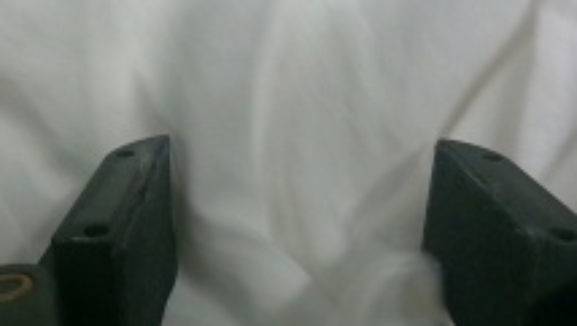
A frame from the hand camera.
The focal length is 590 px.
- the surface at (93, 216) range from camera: 79 mm
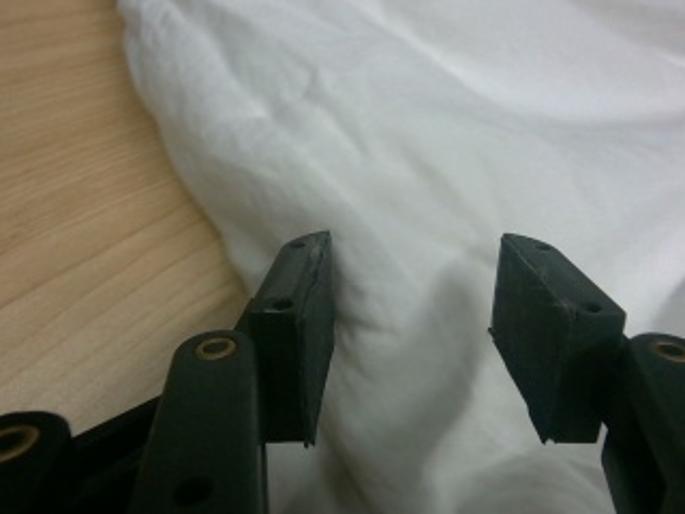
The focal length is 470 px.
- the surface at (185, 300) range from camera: 142 mm
